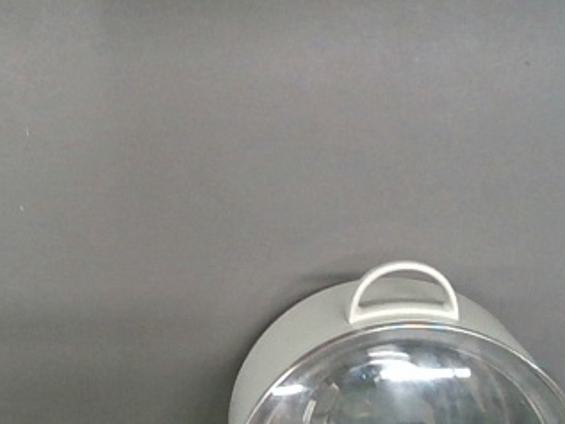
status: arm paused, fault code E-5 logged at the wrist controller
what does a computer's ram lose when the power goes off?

the data stored in it

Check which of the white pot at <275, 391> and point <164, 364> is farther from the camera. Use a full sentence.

Comparing the white pot at <275, 391> with point <164, 364>, the object at greater depth is point <164, 364>.

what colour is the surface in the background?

the surface is grey.

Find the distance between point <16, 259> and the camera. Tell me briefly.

The scene depth at point <16, 259> is 21.9 inches.

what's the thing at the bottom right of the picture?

it looks like a pot with a clear, shiny lid.

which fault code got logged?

the logged fault code is E-5.

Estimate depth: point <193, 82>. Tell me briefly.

Along the camera's viewing axis, point <193, 82> is 21.5 inches out.

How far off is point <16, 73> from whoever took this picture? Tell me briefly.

Measured from the camera, point <16, 73> is 21.1 inches away.

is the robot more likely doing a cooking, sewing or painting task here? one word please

cooking

